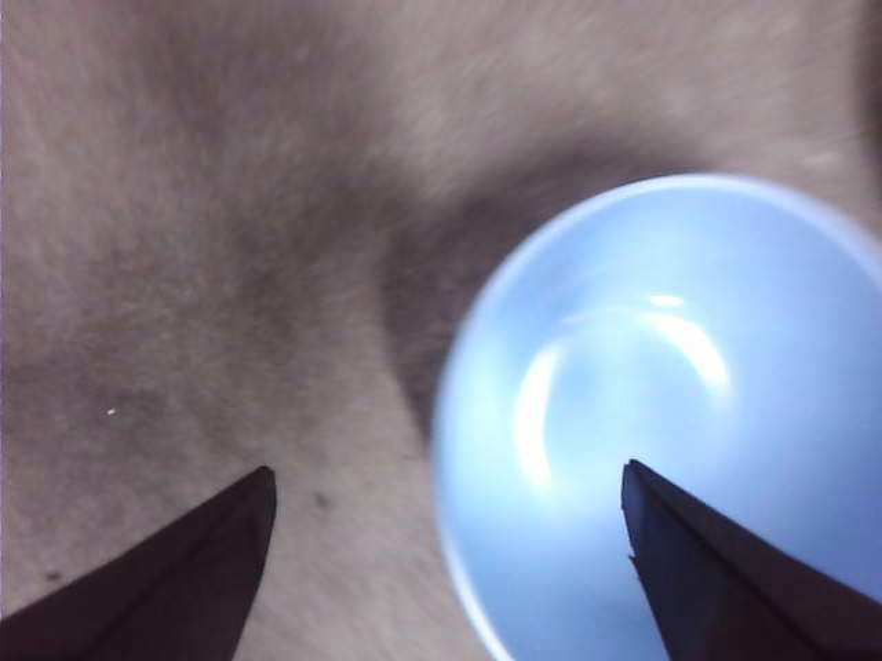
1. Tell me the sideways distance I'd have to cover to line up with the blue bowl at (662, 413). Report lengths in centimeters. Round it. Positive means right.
+6
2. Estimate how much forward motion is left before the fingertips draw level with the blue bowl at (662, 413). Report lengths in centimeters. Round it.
6
